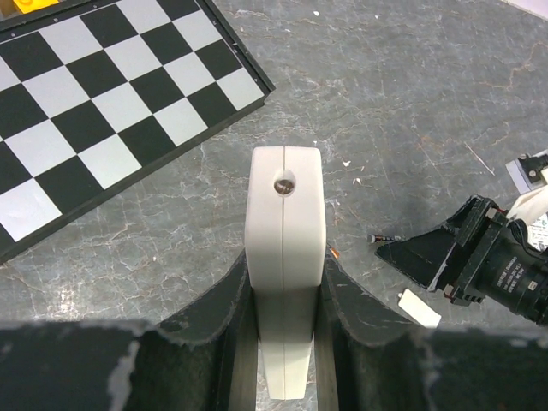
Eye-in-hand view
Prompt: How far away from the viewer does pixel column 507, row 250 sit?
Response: ~31.4 centimeters

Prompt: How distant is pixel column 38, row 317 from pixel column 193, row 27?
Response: ~29.3 centimeters

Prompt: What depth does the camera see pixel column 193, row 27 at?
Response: ~36.5 centimeters

